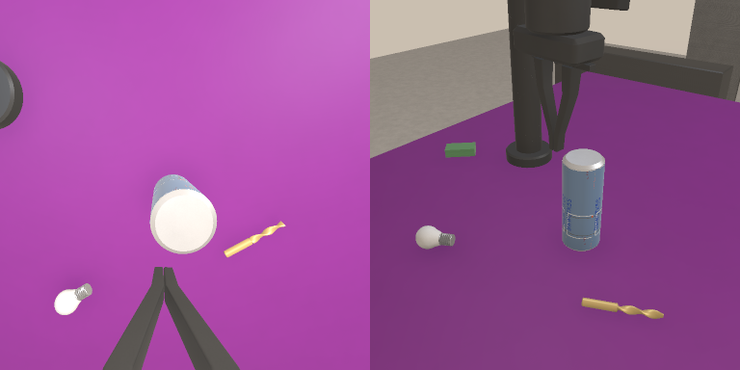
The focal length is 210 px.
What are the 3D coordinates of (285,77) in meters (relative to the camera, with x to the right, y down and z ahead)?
(0.128, -0.140, 0.296)

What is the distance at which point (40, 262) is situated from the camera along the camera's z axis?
0.943ft

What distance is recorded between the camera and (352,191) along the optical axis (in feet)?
1.083

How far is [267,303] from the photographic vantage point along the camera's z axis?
1.115ft

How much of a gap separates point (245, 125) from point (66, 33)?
0.839 ft

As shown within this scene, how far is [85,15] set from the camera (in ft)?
0.830

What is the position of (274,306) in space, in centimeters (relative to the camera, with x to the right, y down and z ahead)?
(13.2, 18.4, 34.2)

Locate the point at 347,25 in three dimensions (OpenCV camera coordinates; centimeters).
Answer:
(20.3, -20.2, 29.7)

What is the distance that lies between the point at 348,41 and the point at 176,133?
24.7cm

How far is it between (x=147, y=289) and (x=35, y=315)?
172mm

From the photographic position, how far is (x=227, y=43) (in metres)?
0.280

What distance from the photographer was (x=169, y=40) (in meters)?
0.270

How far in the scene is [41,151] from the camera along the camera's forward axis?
0.268 metres

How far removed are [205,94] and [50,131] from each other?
0.690 ft

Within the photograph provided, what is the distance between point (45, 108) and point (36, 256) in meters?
0.207

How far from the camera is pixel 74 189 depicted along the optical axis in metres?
0.280

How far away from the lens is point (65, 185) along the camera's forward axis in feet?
0.911
